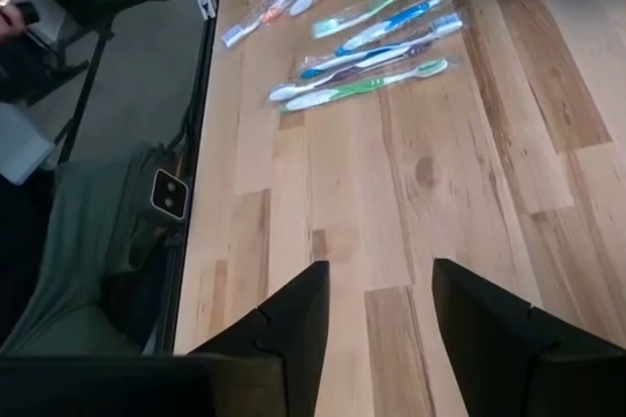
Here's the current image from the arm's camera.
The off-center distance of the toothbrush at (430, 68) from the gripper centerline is 0.071 m to the right.
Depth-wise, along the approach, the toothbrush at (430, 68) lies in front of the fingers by 0.319 m.
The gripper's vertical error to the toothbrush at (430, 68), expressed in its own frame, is 0.055 m up.
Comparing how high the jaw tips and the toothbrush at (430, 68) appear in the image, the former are lower.
